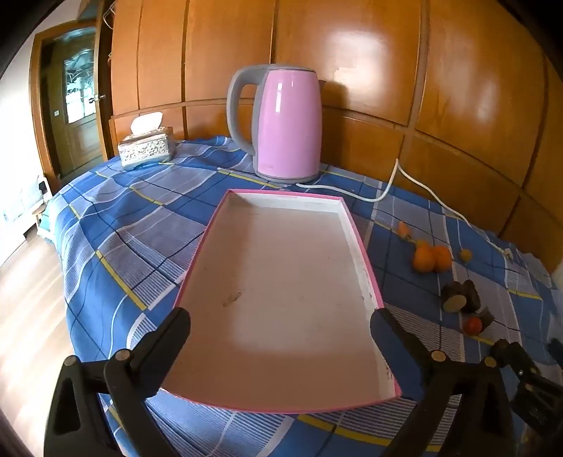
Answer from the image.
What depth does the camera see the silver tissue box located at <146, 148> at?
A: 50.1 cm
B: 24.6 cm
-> A
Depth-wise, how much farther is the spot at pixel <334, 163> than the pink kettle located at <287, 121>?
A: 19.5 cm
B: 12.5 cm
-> A
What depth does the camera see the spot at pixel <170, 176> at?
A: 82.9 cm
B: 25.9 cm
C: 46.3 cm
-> C
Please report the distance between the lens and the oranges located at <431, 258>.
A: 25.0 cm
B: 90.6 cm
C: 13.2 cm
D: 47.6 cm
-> A
